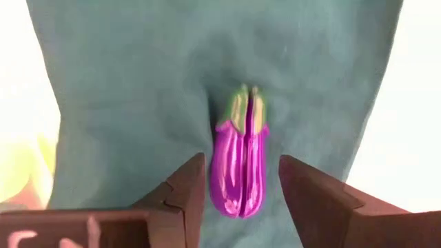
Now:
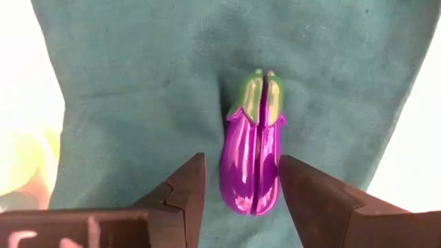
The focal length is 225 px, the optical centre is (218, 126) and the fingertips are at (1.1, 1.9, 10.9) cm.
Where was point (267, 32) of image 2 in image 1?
[251, 53]
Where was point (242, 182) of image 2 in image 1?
[231, 187]
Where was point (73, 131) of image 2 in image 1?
[69, 140]
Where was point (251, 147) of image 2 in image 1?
[239, 154]
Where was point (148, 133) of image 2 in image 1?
[141, 143]
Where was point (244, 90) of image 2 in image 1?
[231, 103]
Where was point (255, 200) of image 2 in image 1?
[243, 203]
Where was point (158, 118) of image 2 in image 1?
[151, 129]
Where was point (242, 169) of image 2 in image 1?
[231, 174]
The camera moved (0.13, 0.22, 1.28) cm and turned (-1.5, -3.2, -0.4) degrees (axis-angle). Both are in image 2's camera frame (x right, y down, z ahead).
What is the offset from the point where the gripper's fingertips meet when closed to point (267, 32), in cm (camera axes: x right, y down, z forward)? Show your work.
Match in image 1: (251, 53)
Lens distortion: small
Corrected for the turn = (251, 53) rotated by (1.5, 3.2, 0.4) degrees = (265, 46)
Parallax in y = 46 - 32 = 14 px
Pixels from centre = 46 - 126 = -80 px
Depth = (focal length * move down - pixels from centre * move ahead) / parallax = (225 * 0.22 - (-80) * 1.28) / 14 = (49.5 - (-102.4)) / 14 = 151.9 / 14 = 10.8 cm
Right of the camera = (x - centre x) * depth / focal length = (267 - 218) * 10.8 / 225 = 2.4 cm
Down from the camera = (y - centre y) * depth / focal length = (32 - 126) * 10.8 / 225 = -4.5 cm
From the fingertips = (right, down, depth) - fingertips = (2.4, -4.5, 10.8) - (1.1, 1.9, 10.9) = (1.3, -6.4, -0.1) cm
Would closing now pinch that exact spot? no
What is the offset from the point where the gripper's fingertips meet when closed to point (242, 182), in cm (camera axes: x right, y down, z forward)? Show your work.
Match in image 1: (231, 187)
Lens distortion: small
Corrected for the turn = (231, 187) rotated by (1.5, 3.2, 0.4) degrees = (243, 181)
Parallax in x = 243 - 242 = 1 px, too small to triangulate
Depth by eye ~ 11.4 cm
Right of the camera = (x - centre x) * depth / focal length = (242 - 218) * 11.4 / 225 = 1.2 cm
Down from the camera = (y - centre y) * depth / focal length = (182 - 126) * 11.4 / 225 = 2.8 cm
From the fingertips = (right, down, depth) - fingertips = (1.2, 2.8, 11.4) - (1.1, 1.9, 10.9) = (0.1, 0.9, 0.5) cm
Would closing now pinch that exact spot? maybe
